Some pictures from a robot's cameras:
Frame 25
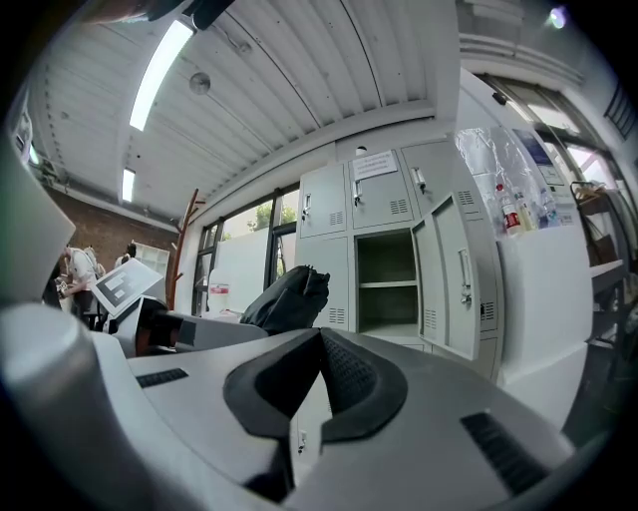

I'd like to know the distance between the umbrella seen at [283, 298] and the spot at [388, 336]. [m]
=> 0.540 m
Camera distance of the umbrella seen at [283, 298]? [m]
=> 0.158 m
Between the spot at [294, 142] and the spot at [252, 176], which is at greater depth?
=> the spot at [252, 176]
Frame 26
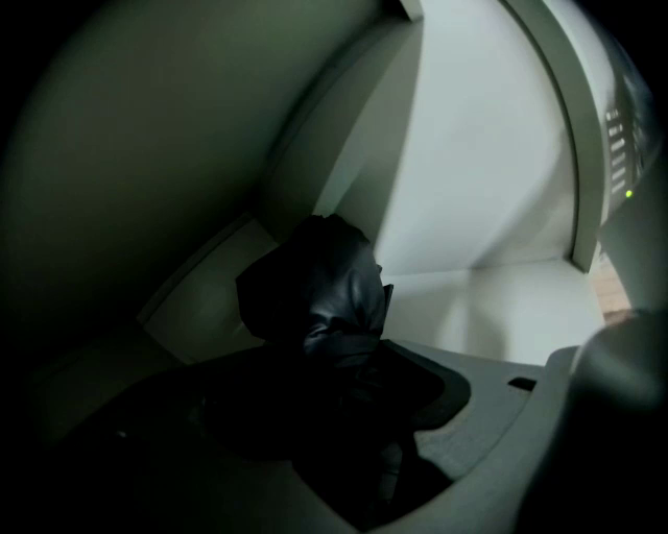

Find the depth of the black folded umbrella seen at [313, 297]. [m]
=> 0.096 m
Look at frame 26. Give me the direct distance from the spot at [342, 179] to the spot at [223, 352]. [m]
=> 0.321 m
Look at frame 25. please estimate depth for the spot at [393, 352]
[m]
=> 0.069 m
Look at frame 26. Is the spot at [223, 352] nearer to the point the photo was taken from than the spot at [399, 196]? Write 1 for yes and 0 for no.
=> 0
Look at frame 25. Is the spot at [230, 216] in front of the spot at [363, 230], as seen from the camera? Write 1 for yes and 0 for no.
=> 0
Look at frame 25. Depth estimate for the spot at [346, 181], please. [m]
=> 0.744 m
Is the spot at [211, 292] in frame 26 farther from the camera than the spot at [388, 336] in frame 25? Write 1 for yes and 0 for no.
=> 0
